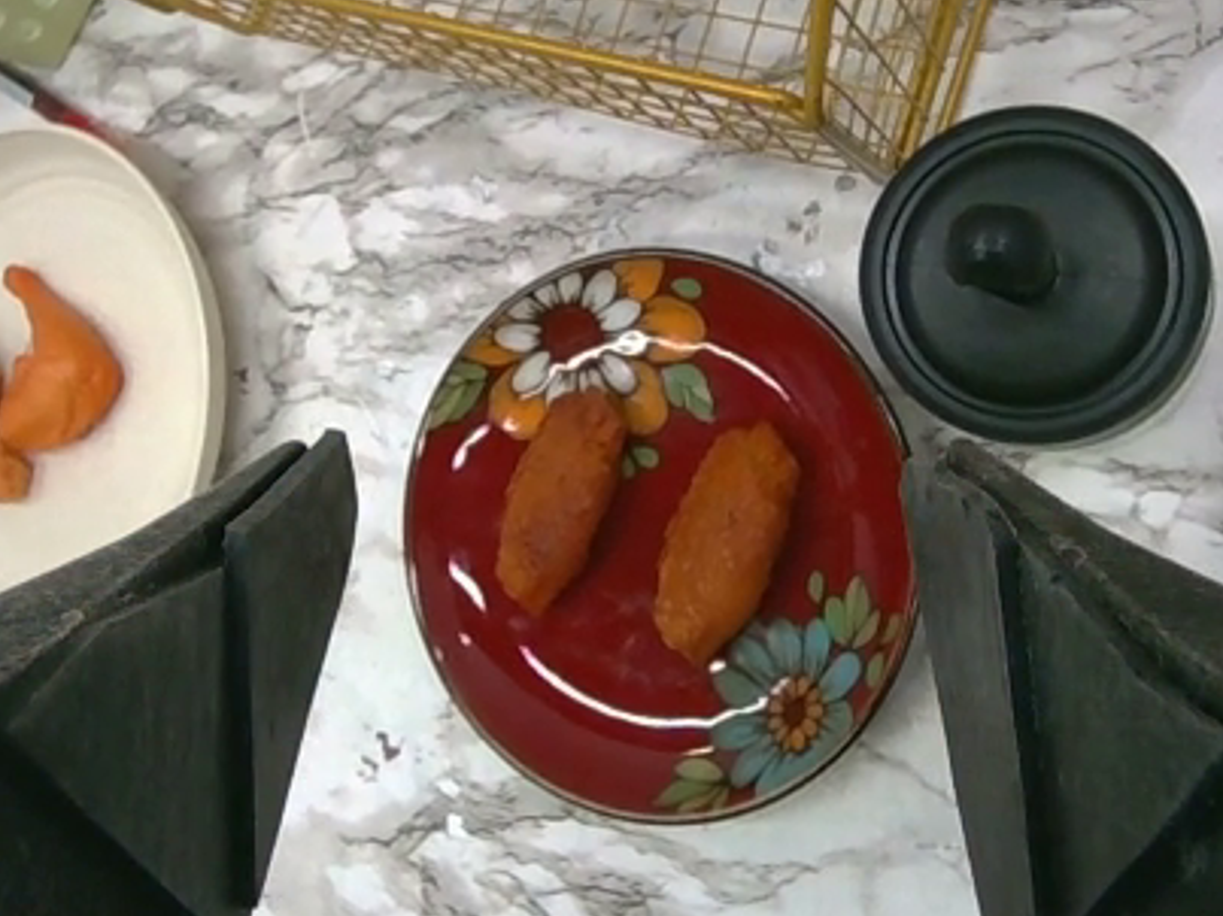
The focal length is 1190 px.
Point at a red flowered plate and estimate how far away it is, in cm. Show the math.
Pixel: (641, 735)
Opposite edges: (634, 252), (681, 820)
Size in the image = √((681 − 634)² + (820 − 252)²) = 570 px
True size ≈ 15.9 cm
Distance from the camera = focal length × true size ÷ size in the image = 1190 × 15.9 ÷ 570 = 33.2 cm
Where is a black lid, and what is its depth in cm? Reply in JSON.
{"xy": [1039, 250], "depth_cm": 18.1}
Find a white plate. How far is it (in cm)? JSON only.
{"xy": [47, 198], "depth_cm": 45.7}
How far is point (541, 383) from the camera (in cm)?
36.3
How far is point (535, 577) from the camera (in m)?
0.345
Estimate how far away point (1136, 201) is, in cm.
20.8
